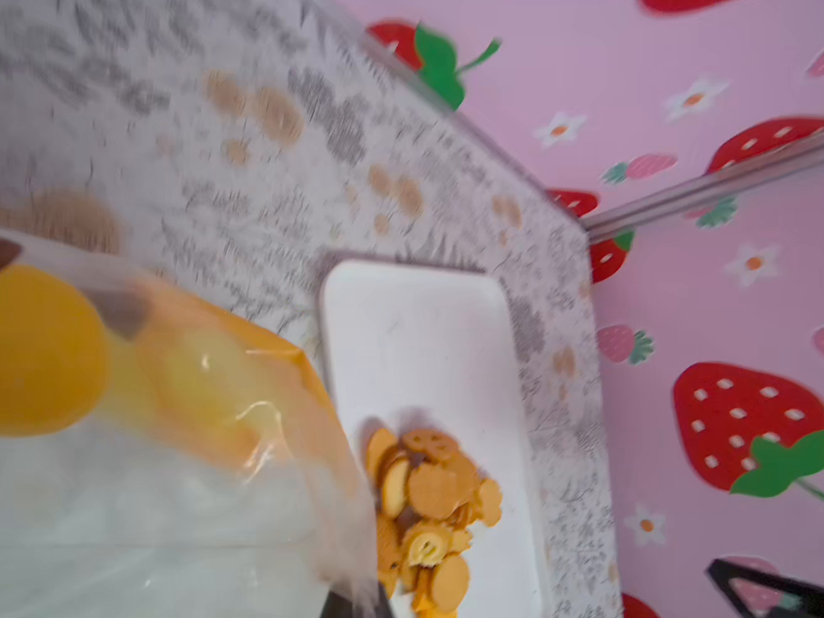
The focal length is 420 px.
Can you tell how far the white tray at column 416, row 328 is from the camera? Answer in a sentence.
The camera is 39.3 centimeters from the white tray.

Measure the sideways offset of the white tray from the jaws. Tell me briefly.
5.1 centimeters to the right or so.

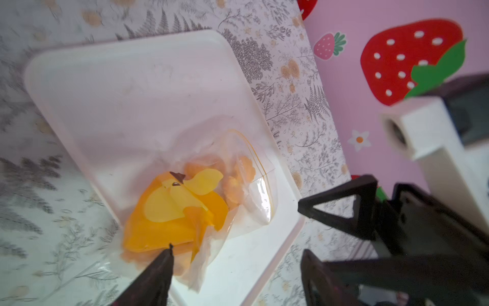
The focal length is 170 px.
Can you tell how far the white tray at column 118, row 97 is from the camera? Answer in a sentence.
The camera is 20.6 centimeters from the white tray.

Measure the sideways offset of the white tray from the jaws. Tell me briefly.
14.5 centimeters to the left or so.

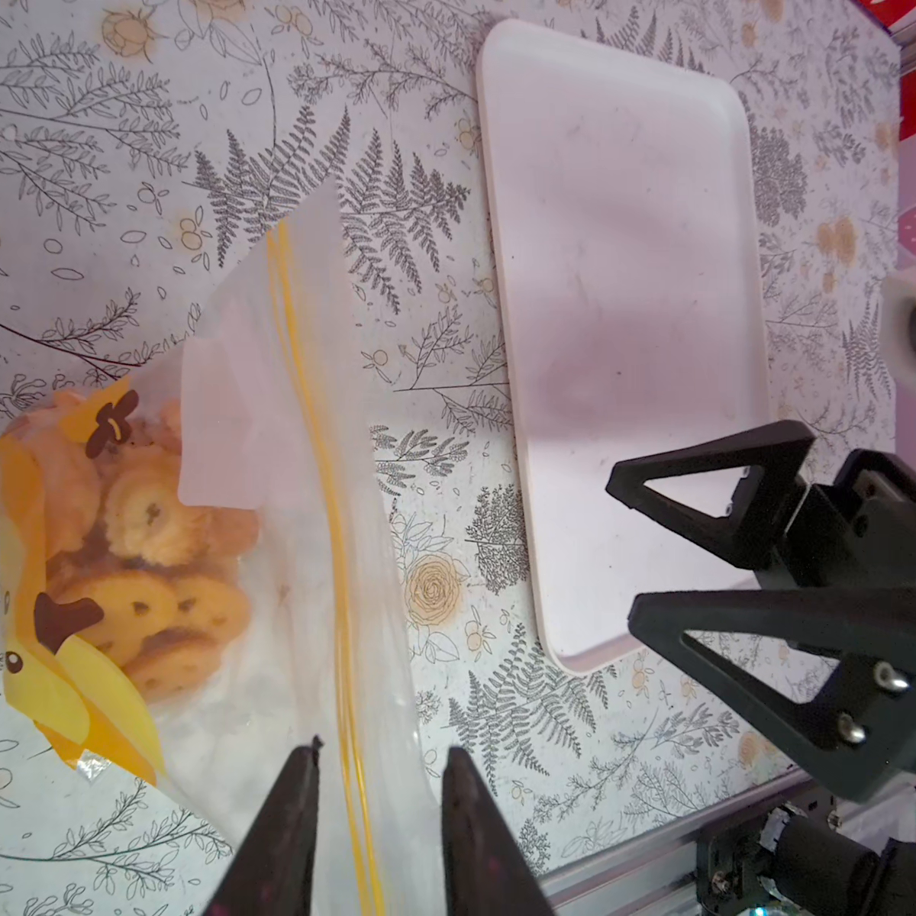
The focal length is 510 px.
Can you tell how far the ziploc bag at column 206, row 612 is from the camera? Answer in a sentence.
The camera is 18.9 centimeters from the ziploc bag.

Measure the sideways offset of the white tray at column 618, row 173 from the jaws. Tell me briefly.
16.5 centimeters to the right or so.

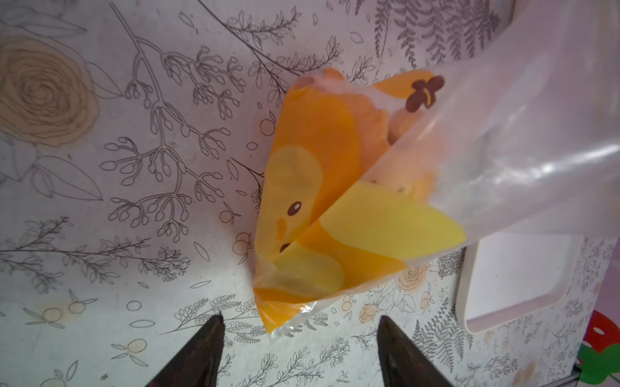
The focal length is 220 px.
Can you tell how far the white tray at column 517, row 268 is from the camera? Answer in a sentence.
The camera is 27.5 centimeters from the white tray.

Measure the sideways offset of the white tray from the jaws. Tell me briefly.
27.5 centimeters to the right or so.

